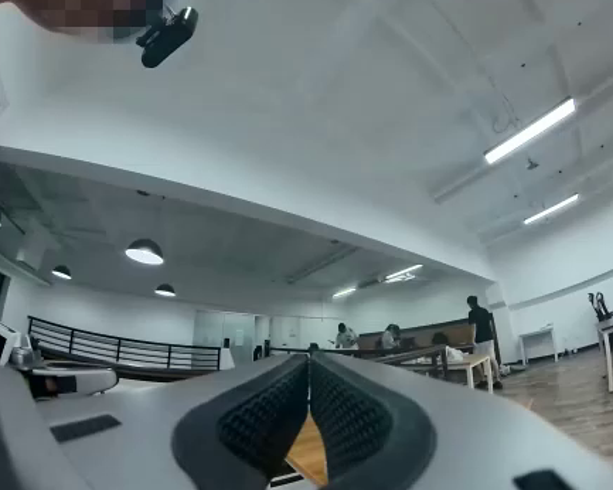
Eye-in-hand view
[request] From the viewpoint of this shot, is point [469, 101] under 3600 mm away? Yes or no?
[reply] Yes.
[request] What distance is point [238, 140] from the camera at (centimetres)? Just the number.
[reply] 184.0
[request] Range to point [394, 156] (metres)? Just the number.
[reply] 2.912
